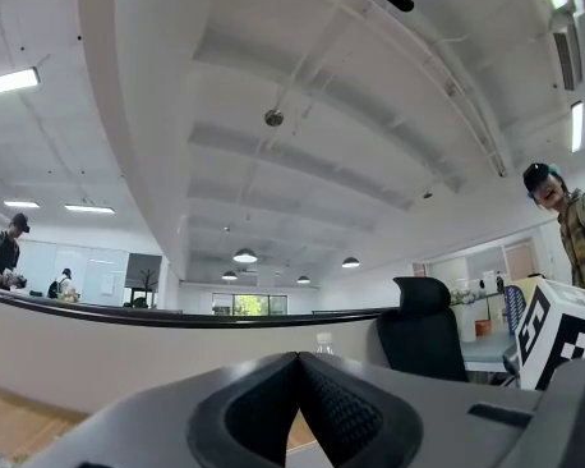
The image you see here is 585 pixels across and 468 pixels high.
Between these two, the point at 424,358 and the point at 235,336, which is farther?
the point at 424,358

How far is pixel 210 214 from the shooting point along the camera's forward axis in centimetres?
471.7

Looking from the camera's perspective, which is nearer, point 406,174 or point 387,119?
point 387,119

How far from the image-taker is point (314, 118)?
8.923ft

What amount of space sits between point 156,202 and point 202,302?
4.15 metres

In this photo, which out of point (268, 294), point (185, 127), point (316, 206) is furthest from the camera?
point (268, 294)

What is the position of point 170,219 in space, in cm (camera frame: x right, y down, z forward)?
(-214.2, -30.2, 310.7)

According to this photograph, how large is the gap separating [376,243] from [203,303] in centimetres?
557.7

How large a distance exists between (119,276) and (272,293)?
444.2cm

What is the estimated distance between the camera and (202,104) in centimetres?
240.5

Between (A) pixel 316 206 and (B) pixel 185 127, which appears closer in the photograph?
(B) pixel 185 127

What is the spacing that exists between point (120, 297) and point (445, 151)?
7307mm

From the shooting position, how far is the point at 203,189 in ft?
13.33

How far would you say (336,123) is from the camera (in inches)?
109.46

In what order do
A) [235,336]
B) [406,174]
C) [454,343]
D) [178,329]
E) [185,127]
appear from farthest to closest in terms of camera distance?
[406,174], [185,127], [454,343], [235,336], [178,329]

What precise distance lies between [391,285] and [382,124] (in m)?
4.05

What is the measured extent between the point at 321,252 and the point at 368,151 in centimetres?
396.7

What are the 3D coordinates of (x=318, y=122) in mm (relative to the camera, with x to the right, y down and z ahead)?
(389, -1718, 2777)

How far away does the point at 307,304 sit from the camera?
19.706 feet

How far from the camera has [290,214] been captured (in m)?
4.77

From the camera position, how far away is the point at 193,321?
41.8 centimetres

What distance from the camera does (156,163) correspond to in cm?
182.4

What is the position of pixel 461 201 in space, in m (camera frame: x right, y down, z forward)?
(3.997, -0.894, 3.725)
